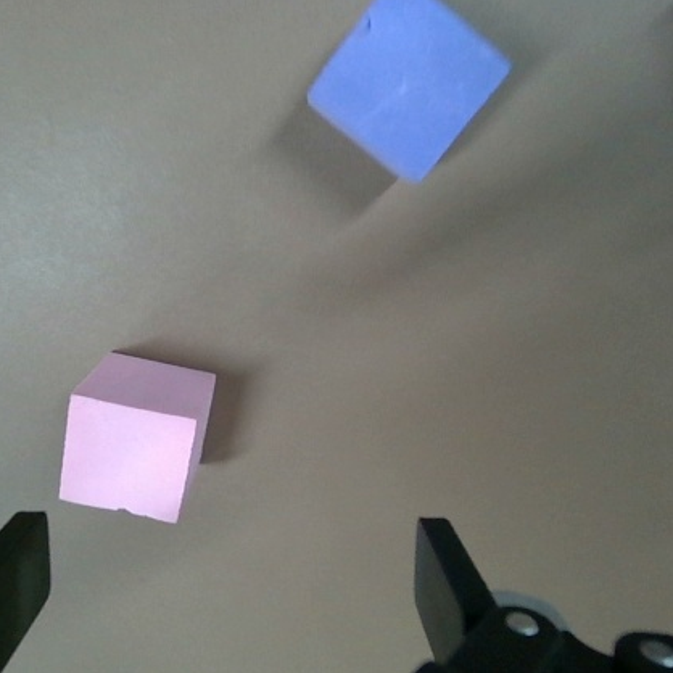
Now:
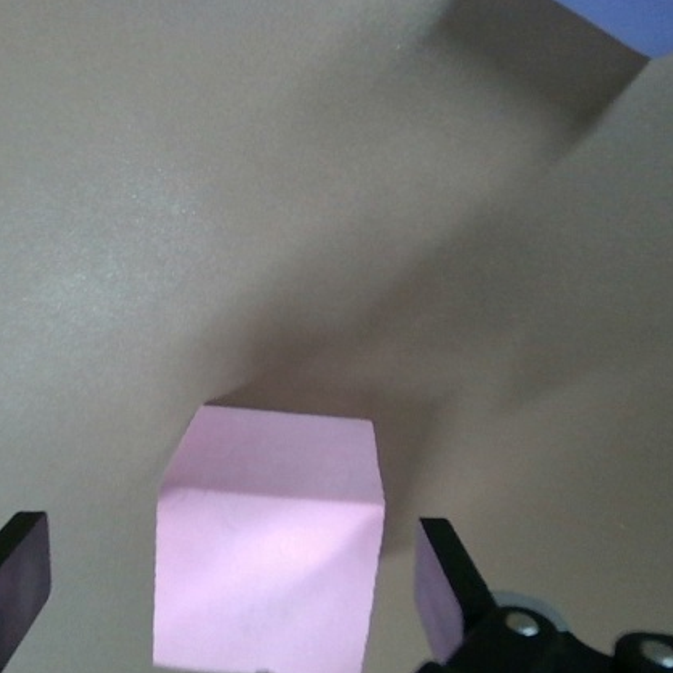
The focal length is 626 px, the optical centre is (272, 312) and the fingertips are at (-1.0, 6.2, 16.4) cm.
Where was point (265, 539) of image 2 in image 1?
[130, 432]
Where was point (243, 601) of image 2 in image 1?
[114, 467]
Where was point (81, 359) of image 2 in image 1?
[35, 313]
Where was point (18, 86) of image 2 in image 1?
[10, 135]
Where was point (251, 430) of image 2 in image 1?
[137, 370]
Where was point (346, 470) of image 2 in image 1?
[191, 400]
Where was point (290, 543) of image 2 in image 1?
[145, 436]
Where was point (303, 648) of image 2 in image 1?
[146, 497]
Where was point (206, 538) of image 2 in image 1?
[97, 429]
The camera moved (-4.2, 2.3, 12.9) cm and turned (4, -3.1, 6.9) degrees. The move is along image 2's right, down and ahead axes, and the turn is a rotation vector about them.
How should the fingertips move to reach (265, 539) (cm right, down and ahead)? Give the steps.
In image 1: (130, 432)
Lens distortion: small
Corrected for the turn = (130, 432) rotated by (-4, 3.1, -6.9) degrees = (181, 491)
Parallax in x = 181 - 265 = -84 px
Pixels from centre = 181 - 272 = -91 px
Depth = (focal length · move right - pixels from centre · move ahead) / parallax = (626 · (-4.2) - (-91) · 12.9) / (-84) = (-2629.2 - (-1173.9)) / (-84) = -1455.3 / (-84) = 17.3 cm
Right of the camera = (x - centre x) · depth / focal length = (265 - 272) · 17.3 / 626 = -0.2 cm
Down from the camera = (y - centre y) · depth / focal length = (539 - 312) · 17.3 / 626 = 6.3 cm
From the fingertips = (right, down, depth) - fingertips = (-0.2, 6.3, 17.3) - (-1.0, 6.2, 16.4) = (0.8, 0.1, 0.9) cm
Would closing now pinch that exact spot? maybe
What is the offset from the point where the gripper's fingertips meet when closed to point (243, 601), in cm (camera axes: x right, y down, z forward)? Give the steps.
In image 1: (114, 467)
Lens distortion: small
Corrected for the turn = (114, 467) rotated by (-4, 3.1, -6.9) degrees = (169, 528)
Parallax in x = 169 - 243 = -74 px
Pixels from centre = 169 - 272 = -103 px
Depth = (focal length · move right - pixels from centre · move ahead) / parallax = (626 · (-4.2) - (-103) · 12.9) / (-74) = (-2629.2 - (-1328.7)) / (-74) = -1300.5 / (-74) = 17.6 cm
Right of the camera = (x - centre x) · depth / focal length = (243 - 272) · 17.6 / 626 = -0.8 cm
Down from the camera = (y - centre y) · depth / focal length = (601 - 312) · 17.6 / 626 = 8.1 cm
From the fingertips = (right, down, depth) - fingertips = (-0.8, 8.1, 17.6) - (-1.0, 6.2, 16.4) = (0.2, 1.9, 1.2) cm
Would closing now pinch that exact spot? no
